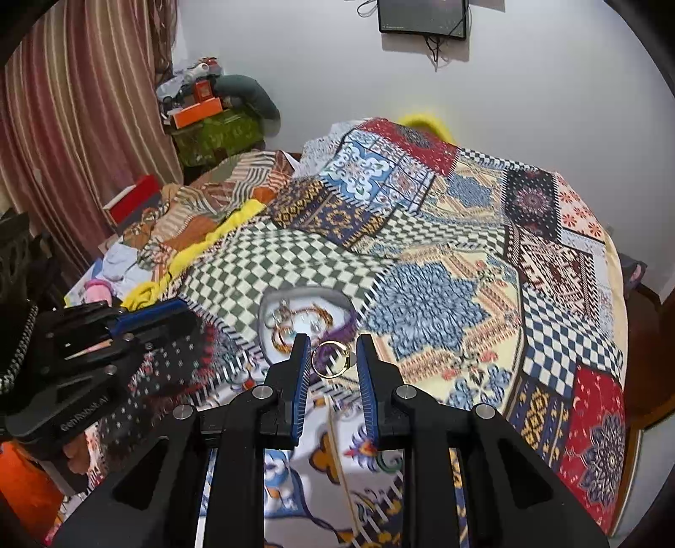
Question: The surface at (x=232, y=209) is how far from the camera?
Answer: ~0.836m.

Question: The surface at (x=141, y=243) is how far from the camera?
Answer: ~0.669m.

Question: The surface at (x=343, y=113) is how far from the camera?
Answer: ~1.247m.

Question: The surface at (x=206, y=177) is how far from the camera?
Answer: ~0.994m.

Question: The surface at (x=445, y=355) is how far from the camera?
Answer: ~0.211m.

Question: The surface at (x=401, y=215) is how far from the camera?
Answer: ~0.453m.

